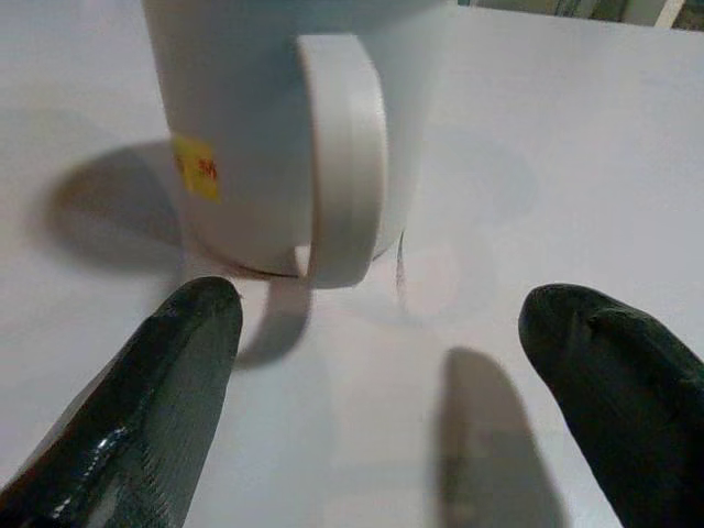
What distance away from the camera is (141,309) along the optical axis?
0.13 metres

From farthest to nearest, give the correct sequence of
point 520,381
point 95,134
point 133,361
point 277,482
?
point 95,134
point 520,381
point 277,482
point 133,361

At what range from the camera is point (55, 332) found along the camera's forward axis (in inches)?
4.66

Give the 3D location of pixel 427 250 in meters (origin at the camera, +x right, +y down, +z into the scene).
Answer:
(0.027, -0.003, 0.154)

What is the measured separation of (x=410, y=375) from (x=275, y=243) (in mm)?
52

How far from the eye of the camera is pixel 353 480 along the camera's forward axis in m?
0.10

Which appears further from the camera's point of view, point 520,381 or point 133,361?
point 520,381

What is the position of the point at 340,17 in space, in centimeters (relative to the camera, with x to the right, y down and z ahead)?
(-0.2, -4.7, 8.6)

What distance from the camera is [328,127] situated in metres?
0.07

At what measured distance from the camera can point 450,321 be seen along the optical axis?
131mm

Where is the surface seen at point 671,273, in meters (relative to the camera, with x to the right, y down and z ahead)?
(0.113, 0.005, 0.156)

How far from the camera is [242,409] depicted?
0.11 meters

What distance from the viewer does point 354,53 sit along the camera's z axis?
82mm

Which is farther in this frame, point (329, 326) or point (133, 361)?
point (329, 326)

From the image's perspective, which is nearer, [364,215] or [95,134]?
[364,215]

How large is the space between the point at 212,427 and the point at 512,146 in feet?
0.62

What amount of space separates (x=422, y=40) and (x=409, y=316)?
7.3cm

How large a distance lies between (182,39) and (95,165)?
0.345 feet

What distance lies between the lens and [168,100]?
11.2 centimetres

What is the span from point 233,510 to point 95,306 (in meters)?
0.07

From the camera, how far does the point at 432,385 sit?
0.374ft

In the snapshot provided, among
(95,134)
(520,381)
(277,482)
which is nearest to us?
(277,482)

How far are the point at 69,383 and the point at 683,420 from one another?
0.12m
